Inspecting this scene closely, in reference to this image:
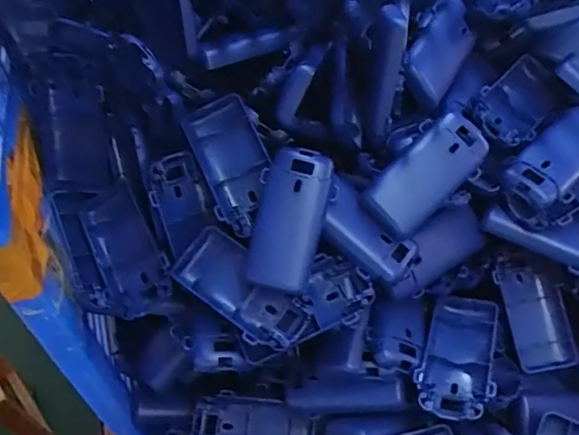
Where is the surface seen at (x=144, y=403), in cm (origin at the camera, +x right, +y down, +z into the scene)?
(-11.9, 15.3, 47.0)

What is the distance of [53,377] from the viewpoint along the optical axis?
1.19 meters

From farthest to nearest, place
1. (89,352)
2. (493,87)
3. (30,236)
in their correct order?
(493,87) → (89,352) → (30,236)

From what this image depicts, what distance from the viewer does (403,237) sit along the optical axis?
0.39 metres

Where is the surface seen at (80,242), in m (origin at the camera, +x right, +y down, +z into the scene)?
(-0.149, 0.018, 0.410)

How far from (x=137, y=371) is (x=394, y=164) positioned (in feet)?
0.85

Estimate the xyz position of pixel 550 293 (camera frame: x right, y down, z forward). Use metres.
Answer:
(0.202, 0.059, 0.444)

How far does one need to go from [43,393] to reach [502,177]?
1.10 metres

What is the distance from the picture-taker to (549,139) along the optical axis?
0.42 meters

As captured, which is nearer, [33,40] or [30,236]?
[30,236]

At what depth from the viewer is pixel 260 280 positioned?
376mm

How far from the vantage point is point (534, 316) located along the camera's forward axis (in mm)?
446

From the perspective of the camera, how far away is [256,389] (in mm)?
483

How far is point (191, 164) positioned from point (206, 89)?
5.6 cm

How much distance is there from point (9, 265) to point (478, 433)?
0.33 meters

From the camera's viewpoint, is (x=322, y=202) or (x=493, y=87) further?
(x=493, y=87)

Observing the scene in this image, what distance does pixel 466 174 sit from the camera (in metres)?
0.39

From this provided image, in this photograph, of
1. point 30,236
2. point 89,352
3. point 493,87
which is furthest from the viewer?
point 493,87

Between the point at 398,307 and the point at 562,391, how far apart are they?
0.466ft

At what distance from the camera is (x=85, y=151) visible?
0.43 meters

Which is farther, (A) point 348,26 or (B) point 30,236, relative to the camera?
(A) point 348,26

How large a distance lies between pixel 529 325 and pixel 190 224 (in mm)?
269

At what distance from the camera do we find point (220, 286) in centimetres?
40.2
